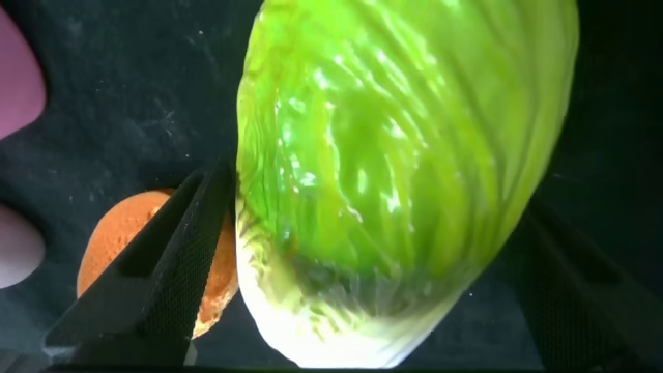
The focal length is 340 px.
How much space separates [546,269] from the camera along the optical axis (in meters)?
0.084

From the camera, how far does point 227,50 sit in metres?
0.125

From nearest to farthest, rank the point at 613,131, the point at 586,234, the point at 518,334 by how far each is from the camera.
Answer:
the point at 613,131, the point at 586,234, the point at 518,334

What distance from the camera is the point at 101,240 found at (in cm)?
16.4

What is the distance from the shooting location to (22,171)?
0.661 ft

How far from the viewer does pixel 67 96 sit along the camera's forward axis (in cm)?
15.6

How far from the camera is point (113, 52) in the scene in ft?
0.444

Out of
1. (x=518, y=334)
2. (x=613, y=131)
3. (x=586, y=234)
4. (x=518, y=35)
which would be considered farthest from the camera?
(x=518, y=334)

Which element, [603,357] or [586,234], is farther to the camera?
[586,234]

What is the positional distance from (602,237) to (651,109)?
0.059 meters

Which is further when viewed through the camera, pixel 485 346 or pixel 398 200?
pixel 485 346

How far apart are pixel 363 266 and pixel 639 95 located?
0.342 feet

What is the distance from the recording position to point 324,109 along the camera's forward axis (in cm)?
7.1

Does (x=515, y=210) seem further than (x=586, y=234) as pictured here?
No

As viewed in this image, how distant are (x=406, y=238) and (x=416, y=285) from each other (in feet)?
0.043

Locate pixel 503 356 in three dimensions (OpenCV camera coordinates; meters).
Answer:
(0.114, 0.108, 0.217)

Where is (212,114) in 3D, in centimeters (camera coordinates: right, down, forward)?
(-5.0, -3.3, 14.5)

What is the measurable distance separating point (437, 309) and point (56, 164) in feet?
0.709

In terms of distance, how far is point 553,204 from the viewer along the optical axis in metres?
0.135

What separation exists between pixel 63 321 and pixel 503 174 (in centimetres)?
10.0

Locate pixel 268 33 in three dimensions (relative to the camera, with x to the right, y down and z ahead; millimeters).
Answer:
(-14, -36, 77)

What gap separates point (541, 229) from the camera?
0.089 meters

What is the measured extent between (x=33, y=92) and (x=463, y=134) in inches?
7.17
